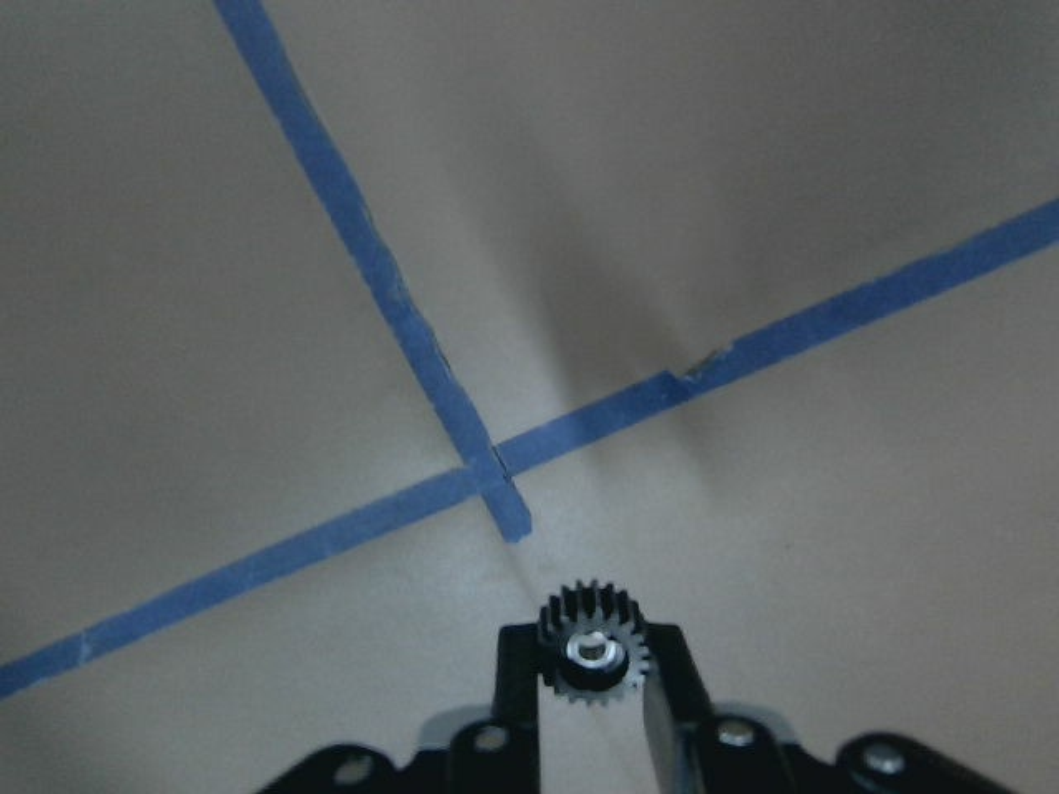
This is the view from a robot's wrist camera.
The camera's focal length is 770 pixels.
<question>Could a parallel gripper set to 3 cm close around the gear? (yes/no)</question>
<answer>yes</answer>
<question>How far into the scene is the gear, counting from the camera?</question>
<answer>14.2 cm</answer>
